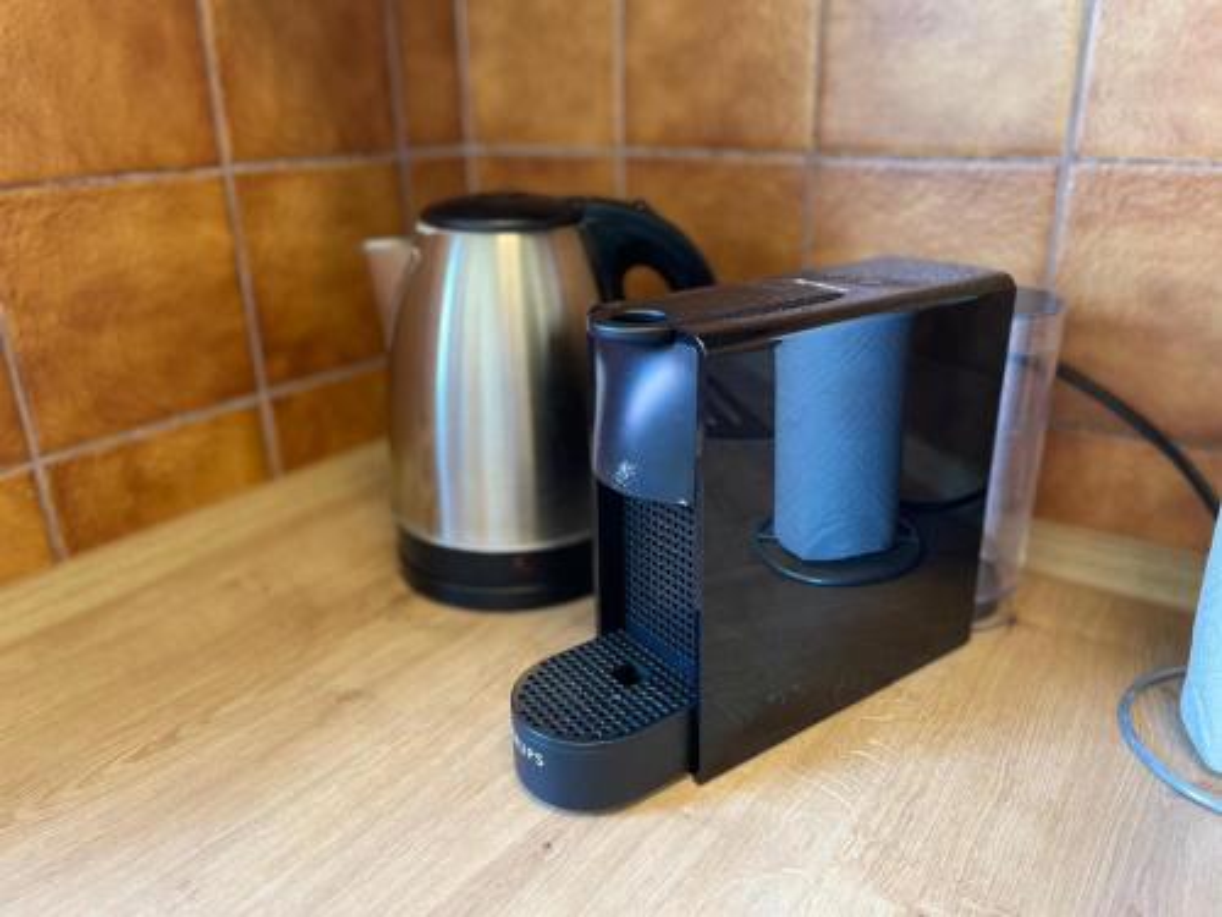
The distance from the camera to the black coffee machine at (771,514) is 61 cm.
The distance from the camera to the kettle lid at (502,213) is 72 cm.
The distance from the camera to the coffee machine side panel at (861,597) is 66 cm.
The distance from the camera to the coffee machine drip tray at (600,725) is 61 cm.
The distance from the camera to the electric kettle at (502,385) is 72 cm.
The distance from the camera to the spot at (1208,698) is 62 cm.
